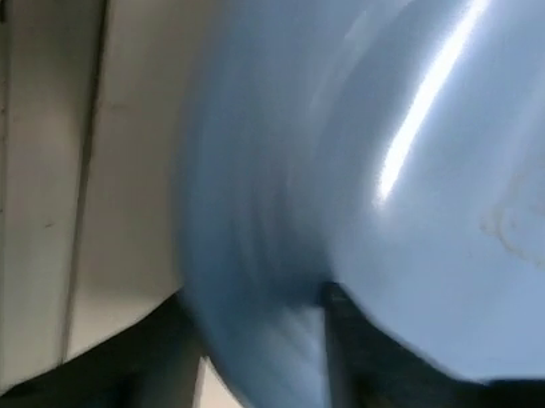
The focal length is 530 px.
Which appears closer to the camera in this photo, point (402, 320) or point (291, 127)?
point (291, 127)

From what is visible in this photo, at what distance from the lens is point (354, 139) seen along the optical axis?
0.127 metres

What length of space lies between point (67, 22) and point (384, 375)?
0.096 meters

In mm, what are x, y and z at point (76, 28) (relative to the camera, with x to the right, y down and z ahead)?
(-42, -38, 115)

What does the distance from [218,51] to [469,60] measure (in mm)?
57

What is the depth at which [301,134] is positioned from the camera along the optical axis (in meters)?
0.125

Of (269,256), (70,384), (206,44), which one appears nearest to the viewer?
(70,384)

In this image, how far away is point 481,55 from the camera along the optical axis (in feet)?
0.393

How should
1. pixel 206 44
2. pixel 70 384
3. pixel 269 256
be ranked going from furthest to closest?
pixel 269 256 > pixel 206 44 > pixel 70 384

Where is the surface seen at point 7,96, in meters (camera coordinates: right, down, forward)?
(-0.060, -0.024, 0.120)

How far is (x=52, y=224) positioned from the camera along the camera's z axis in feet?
0.450

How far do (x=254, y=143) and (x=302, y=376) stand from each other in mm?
75

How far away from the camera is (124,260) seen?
14.1 centimetres

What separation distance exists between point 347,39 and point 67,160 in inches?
2.85

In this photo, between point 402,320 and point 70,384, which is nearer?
point 70,384

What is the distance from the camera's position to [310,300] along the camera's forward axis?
145mm

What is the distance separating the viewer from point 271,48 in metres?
0.116

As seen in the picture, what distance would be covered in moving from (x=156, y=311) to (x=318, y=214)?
0.047 metres

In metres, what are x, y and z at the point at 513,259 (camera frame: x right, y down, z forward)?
(0.068, 0.016, 0.145)

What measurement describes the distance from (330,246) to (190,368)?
48 millimetres

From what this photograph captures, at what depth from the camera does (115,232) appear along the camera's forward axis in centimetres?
13.6

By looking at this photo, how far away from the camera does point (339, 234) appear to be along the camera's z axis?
13.8cm

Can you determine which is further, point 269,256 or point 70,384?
point 269,256
